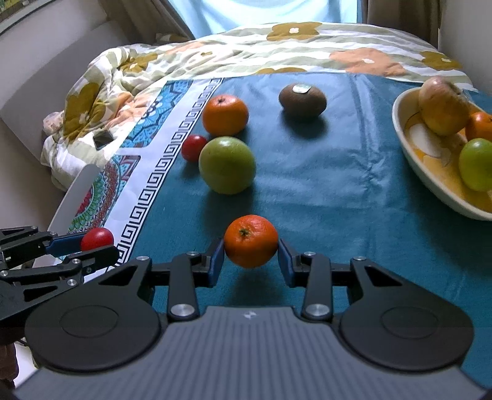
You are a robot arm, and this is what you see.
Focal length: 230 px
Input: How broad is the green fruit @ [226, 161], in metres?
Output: 0.051 metres.
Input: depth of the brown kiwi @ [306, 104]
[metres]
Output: 0.249 metres.
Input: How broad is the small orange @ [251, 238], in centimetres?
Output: 3.3 centimetres.
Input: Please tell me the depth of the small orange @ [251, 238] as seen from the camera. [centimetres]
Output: 13.1 centimetres.
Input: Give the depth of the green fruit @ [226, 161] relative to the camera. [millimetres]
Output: 200 millimetres.
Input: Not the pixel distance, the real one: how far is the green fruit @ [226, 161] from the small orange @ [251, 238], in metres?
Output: 0.090 metres.
